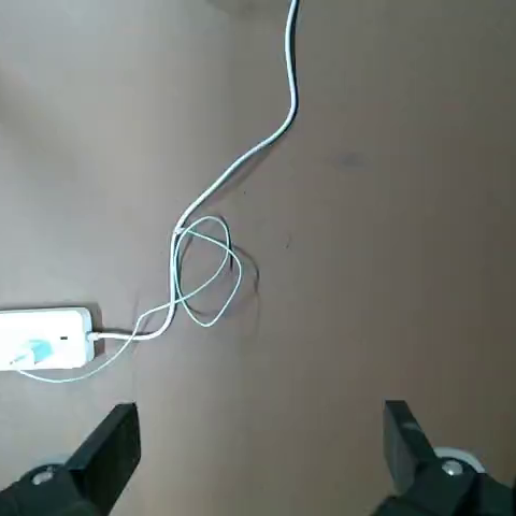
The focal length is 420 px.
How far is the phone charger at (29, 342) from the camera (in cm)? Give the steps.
Real span: about 8.9 cm
Edges: (28, 310), (30, 369)
Apparent span = sqrt((30 - 28)^2 + (369 - 310)^2) = 59 px
Depth = focal length * real span / apparent span = 420 * 8.9 / 59 = 63.4 cm
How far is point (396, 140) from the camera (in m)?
0.607
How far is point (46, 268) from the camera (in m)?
0.639
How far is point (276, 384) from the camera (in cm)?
64.6
